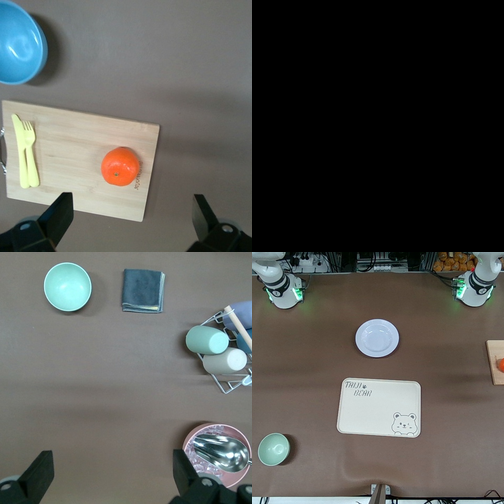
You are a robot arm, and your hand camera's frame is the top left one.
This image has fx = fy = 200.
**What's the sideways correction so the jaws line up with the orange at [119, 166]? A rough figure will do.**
Approximately 4 centimeters to the left.

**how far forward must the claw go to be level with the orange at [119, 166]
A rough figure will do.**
Approx. 22 centimeters.

